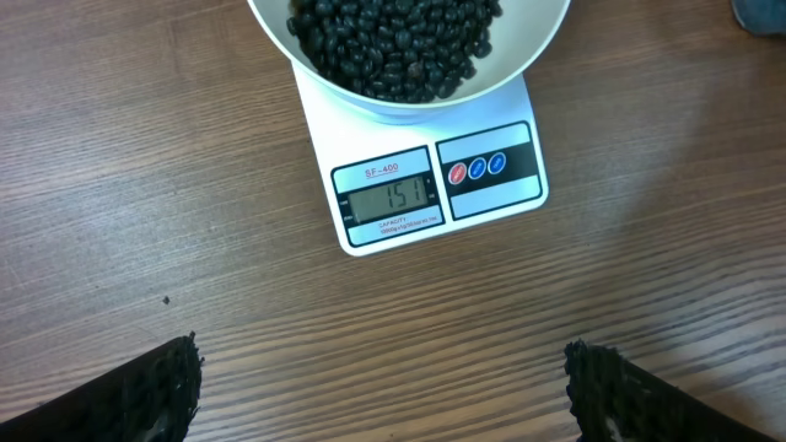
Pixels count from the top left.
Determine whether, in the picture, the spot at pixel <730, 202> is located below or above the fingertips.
In the picture, the spot at pixel <730, 202> is above the fingertips.

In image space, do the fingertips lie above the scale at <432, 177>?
No.

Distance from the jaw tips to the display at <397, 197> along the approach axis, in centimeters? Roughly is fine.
18 cm in the pointing direction.

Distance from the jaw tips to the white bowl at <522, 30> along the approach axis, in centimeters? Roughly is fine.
17 cm in the pointing direction.

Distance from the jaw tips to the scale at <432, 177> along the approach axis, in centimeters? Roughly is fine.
19 cm in the pointing direction.

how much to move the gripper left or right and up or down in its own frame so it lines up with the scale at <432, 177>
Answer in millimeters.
The sideways and vertical offset from the gripper's axis to the scale at <432, 177> is 26 mm right and 21 mm down.

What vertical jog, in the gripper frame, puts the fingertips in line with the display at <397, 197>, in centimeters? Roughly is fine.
The up/down offset of the display at <397, 197> from the tool axis, in the gripper's frame, is 3 cm down.

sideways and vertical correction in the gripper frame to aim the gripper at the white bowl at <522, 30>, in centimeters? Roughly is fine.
Move the gripper 7 cm right and 7 cm up.

